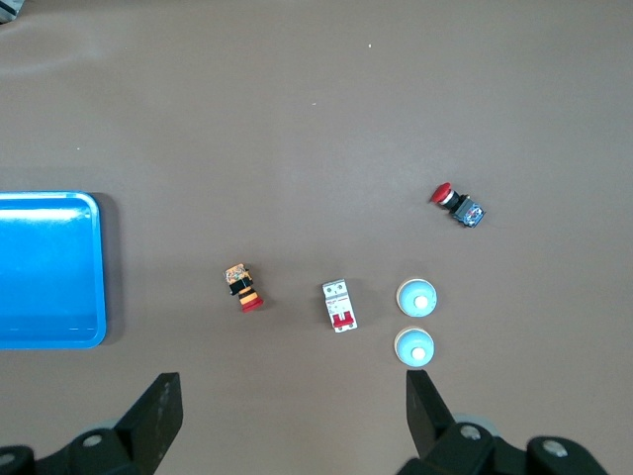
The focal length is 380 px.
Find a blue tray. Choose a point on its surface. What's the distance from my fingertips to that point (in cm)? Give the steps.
Where the fingertips would meet: pixel (293, 378), depth ≈ 16.4 cm
Blue tray: pixel (51, 259), depth ≈ 65.4 cm
Forward = object depth − fingertip depth = 65.4 − 16.4 = 49.0 cm
Right of the fingertips ≈ -44.9 cm
Down from the fingertips ≈ -2.4 cm
Total distance = √(forward² + right² + down²) = √(49.0² + (-44.9)² + (-2.4)²) = 66.5 cm
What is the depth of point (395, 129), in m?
0.62
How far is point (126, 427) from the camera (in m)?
0.11
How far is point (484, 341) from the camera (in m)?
0.64
